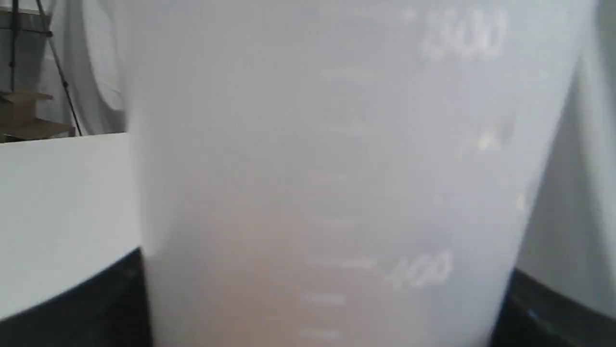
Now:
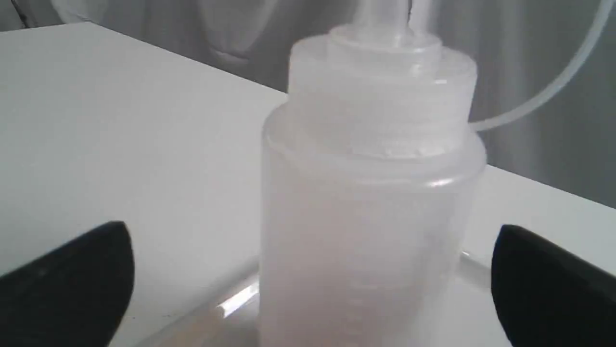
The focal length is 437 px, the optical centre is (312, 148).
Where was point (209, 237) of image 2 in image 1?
out of view
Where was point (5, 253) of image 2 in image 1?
out of view
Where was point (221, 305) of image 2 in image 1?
out of view
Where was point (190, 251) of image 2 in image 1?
out of view
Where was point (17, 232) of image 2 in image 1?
out of view
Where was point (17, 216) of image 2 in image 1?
out of view
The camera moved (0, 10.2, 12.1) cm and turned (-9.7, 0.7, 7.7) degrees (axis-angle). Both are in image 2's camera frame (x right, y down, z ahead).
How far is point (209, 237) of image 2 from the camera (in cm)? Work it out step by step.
In image 1: out of view, so can't triangulate
Estimated depth ≈ 31.9 cm
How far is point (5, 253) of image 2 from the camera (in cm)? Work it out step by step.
In image 1: out of view, so can't triangulate
Estimated depth ≈ 28.8 cm
